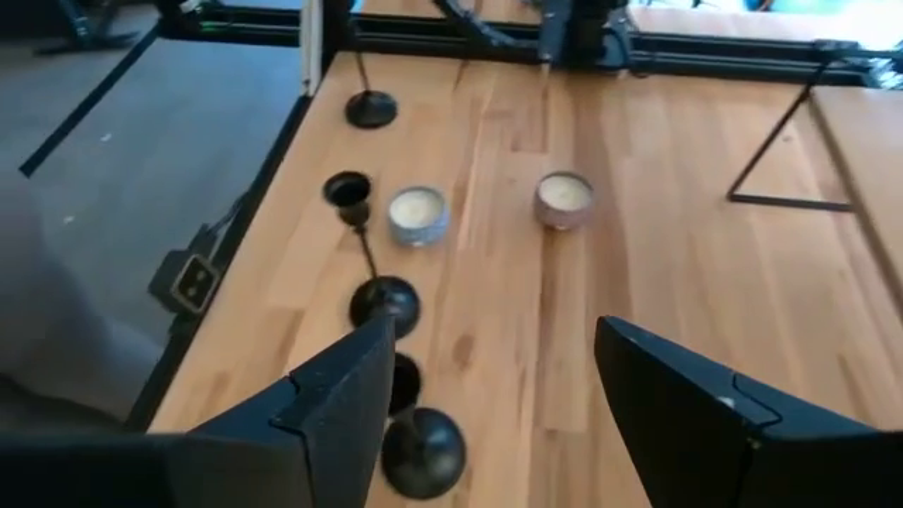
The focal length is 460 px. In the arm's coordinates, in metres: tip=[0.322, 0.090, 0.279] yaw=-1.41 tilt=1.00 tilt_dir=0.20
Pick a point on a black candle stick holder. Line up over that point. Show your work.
Black candle stick holder: at (387, 294)
Spot straight below the gripper: below the picture
Offset right in the picture ≈ -0.094 m
Offset up in the picture ≈ 0.176 m
Picture right, in the arm's axes = (cos(yaw), sin(yaw)) = (cos(-1.41), sin(-1.41)) = (0.160, -0.987)
Picture up, in the arm's axes = (-sin(yaw), cos(yaw)) = (0.987, 0.160)
Move = offset right × picture right + offset up × picture up = -0.094 × (0.160, -0.987) + 0.176 × (0.987, 0.160) = (0.159, 0.121) m
Target = tip + move = (0.322, 0.090) + (0.159, 0.121) = (0.481, 0.211) m
Distance to move = √(0.159² + 0.121²) = 0.200 m
Lined up before the move (within 0.02 m)? 0.200 ≥ 0.02, so no
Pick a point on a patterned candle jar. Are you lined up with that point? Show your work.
Patterned candle jar: at (418, 210)
Spot straight below the gripper: below the picture
Offset right in the picture ≈ -0.071 m
Offset up in the picture ≈ 0.275 m
Picture right, in the arm's axes = (cos(yaw), sin(yaw)) = (cos(-1.41), sin(-1.41)) = (0.160, -0.987)
Picture up, in the arm's axes = (-sin(yaw), cos(yaw)) = (0.987, 0.160)
Move = offset right × picture right + offset up × picture up = -0.071 × (0.160, -0.987) + 0.275 × (0.987, 0.160) = (0.260, 0.114) m
Target = tip + move = (0.322, 0.090) + (0.260, 0.114) = (0.582, 0.204) m
Distance to move = √(0.260² + 0.114²) = 0.284 m
Lined up (within 0.02 m)? 0.284 ≥ 0.02, so no
